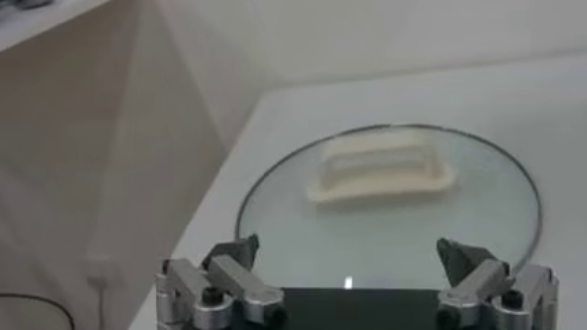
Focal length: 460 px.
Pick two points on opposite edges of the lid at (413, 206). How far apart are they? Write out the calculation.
Real size: about 27.0 cm
Edge pixels: (242, 206), (540, 206)
Apparent size = 540 - 242 = 298 px
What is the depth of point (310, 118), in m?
0.60
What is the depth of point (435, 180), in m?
0.40
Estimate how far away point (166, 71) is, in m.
0.73
